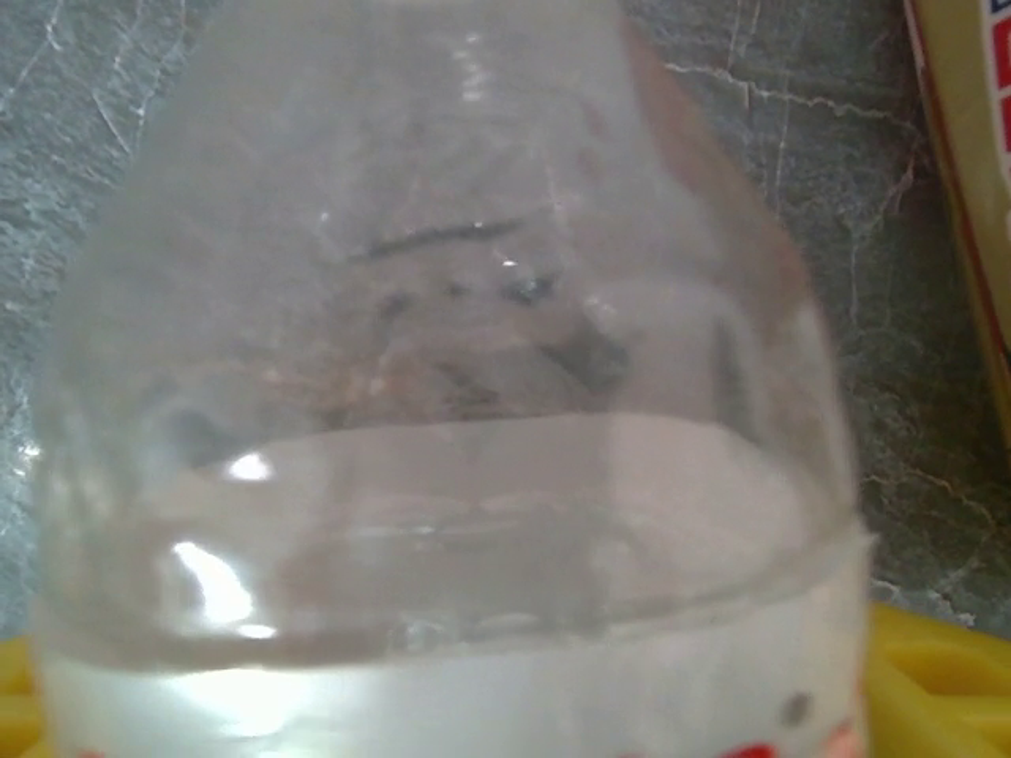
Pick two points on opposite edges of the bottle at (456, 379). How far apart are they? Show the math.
Actual size ≈ 11.6 cm
Endpoints: (41, 379), (833, 379)
Size in pixels = 833 - 41 = 792 px
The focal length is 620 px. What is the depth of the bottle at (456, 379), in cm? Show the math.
Distance = focal length * actual size / size in pixels = 620 * 11.6 / 792 = 9.1 cm
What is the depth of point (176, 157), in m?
0.08
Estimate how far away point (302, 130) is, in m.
0.08
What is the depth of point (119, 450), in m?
0.08
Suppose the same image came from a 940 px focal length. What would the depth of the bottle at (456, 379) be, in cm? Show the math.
Distance = focal length * actual size / size in pixels = 940 * 11.6 / 792 = 13.8 cm
